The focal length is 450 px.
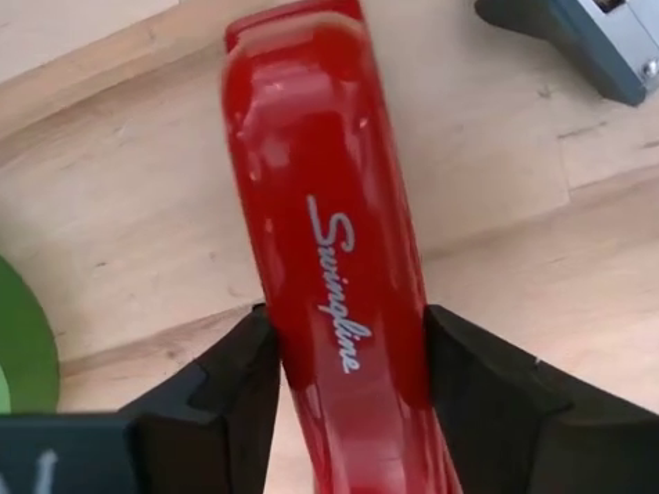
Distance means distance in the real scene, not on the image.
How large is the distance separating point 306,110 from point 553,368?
61mm

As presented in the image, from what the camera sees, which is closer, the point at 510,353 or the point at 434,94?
the point at 510,353

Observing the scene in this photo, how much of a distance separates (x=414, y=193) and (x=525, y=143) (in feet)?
0.117

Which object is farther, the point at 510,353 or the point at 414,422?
the point at 414,422

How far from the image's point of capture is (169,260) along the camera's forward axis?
150mm

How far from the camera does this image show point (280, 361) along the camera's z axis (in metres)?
0.096

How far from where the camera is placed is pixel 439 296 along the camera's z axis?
0.498ft

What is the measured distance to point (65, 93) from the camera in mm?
134

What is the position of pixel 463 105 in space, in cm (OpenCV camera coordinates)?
(3.9, -4.2, 13.3)

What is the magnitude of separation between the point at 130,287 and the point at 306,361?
0.288 ft

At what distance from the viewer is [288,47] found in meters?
0.080

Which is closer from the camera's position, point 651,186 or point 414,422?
point 414,422

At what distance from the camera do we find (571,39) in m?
0.113

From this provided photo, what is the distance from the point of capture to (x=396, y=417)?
0.098m

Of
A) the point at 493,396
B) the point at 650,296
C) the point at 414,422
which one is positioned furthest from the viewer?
the point at 650,296

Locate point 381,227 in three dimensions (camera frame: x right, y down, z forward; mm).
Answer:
(10, -4, 87)

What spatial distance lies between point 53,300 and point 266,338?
4.38 inches

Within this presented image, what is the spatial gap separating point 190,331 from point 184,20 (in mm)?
100

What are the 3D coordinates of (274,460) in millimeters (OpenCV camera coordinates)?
(-22, 84, 174)

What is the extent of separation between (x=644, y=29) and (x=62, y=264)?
18.5 cm

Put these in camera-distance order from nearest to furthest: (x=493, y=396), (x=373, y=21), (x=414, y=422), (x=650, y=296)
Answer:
(x=493, y=396) → (x=414, y=422) → (x=373, y=21) → (x=650, y=296)

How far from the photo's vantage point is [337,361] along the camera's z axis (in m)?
0.093

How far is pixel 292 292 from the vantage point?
8.9cm
